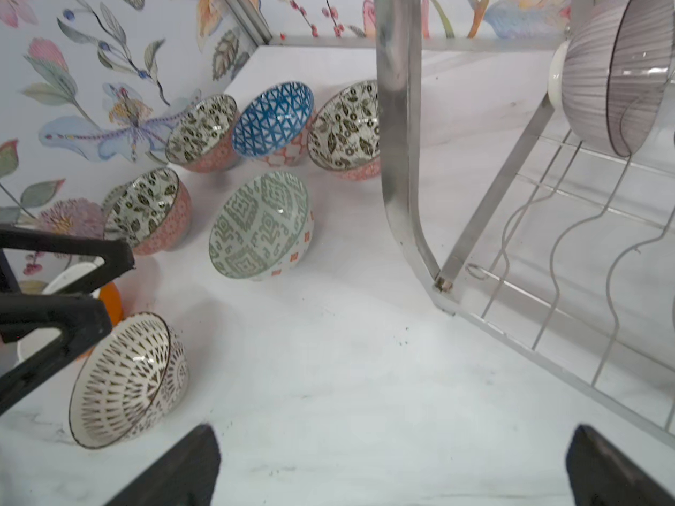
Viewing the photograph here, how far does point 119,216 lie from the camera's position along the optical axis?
0.527 metres

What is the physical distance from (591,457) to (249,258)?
37.5 cm

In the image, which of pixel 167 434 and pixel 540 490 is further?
pixel 167 434

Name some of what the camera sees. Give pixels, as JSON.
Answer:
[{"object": "orange-sided bowl", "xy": [112, 297]}]

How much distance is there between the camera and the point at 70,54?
558 mm

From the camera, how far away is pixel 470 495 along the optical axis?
24.1 cm

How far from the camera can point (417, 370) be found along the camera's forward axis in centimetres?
29.4

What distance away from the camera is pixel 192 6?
0.642 meters

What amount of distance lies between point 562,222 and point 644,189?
6.7 cm

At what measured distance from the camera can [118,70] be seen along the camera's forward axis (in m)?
0.601

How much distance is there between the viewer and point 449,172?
1.193ft

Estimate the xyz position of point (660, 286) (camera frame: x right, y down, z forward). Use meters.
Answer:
(0.236, 0.023, 0.230)

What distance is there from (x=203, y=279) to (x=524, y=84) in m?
0.433

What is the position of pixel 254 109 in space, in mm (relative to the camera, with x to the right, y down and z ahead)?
(-106, -179, 492)

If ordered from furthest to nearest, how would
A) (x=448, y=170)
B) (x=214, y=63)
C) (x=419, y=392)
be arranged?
(x=214, y=63), (x=448, y=170), (x=419, y=392)

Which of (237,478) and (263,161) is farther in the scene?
(263,161)

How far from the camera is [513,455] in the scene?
0.779 ft

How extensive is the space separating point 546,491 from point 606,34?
275 mm
